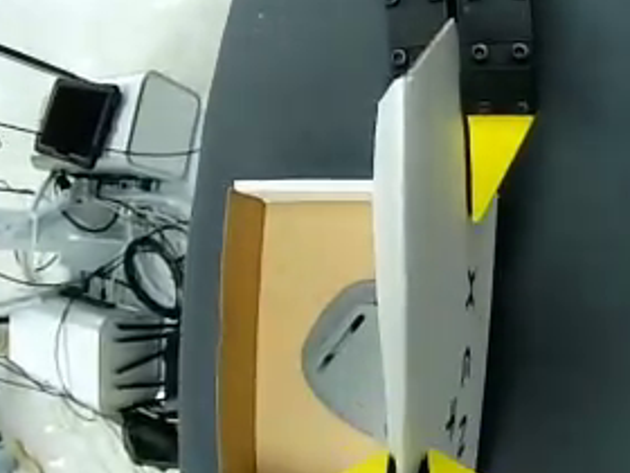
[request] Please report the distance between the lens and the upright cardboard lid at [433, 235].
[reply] The distance between the lens and the upright cardboard lid at [433, 235] is 11.8 cm.
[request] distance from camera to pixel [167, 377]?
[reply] The depth of pixel [167, 377] is 112.4 cm.
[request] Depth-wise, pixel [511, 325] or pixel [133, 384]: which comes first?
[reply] Between pixel [511, 325] and pixel [133, 384], the lens is nearest to pixel [511, 325].
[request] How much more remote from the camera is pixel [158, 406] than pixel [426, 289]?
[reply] Compared with pixel [426, 289], pixel [158, 406] is farther from the lens by 101.4 cm.
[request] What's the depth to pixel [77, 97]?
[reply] The camera sees pixel [77, 97] at a depth of 101.7 cm.
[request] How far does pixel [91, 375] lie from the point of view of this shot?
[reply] In camera coordinates, pixel [91, 375] has a depth of 96.8 cm.
